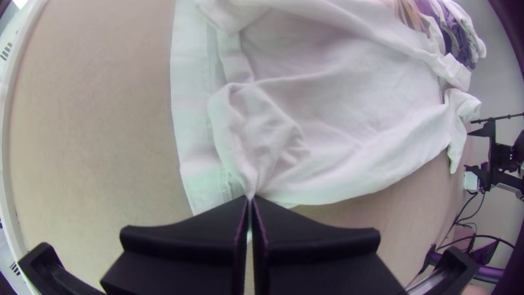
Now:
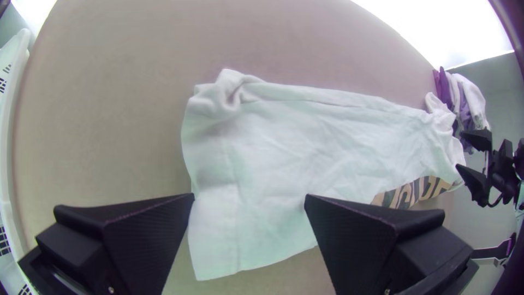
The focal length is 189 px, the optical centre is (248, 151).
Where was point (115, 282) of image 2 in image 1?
on the gripper
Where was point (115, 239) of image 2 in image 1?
on the gripper
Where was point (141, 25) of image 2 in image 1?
out of view
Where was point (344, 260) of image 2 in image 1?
on the gripper
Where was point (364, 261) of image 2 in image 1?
on the gripper
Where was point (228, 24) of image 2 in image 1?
out of view
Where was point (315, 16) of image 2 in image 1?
out of view
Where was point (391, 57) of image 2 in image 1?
out of view
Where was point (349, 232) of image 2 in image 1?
on the gripper
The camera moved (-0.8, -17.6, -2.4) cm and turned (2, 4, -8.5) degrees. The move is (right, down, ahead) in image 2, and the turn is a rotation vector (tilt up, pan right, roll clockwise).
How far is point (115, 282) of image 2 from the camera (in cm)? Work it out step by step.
Same point in image 1: it moves with the camera, so can't triangulate
Depth by eye ≈ 3.7 cm
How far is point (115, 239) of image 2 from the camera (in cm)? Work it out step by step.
Same point in image 1: it moves with the camera, so can't triangulate
Depth by eye ≈ 4.2 cm
